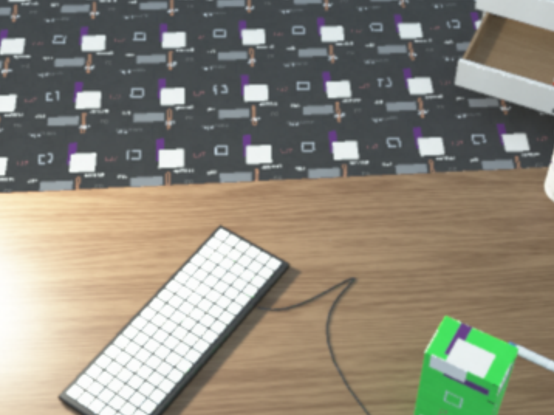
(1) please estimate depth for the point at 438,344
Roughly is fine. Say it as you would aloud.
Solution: One hundred fifteen centimetres.
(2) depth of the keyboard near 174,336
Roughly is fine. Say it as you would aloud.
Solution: One hundred thirty-seven centimetres.
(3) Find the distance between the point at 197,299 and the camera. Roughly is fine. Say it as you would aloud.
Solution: One hundred forty centimetres.
